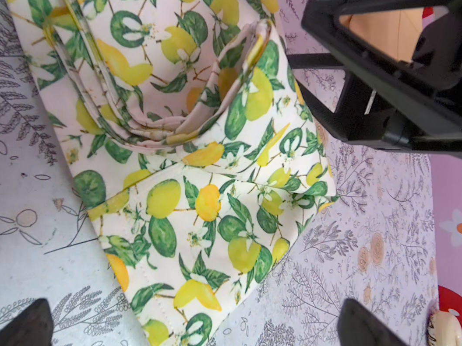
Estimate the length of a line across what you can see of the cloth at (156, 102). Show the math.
Real size: about 11.9 cm
Edges: (57, 135), (286, 59)
Size in the image = sqrt((286 - 57)^2 + (135 - 59)^2) = 241 px
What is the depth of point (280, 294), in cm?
25.2
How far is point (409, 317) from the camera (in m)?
0.421
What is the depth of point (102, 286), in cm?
16.2
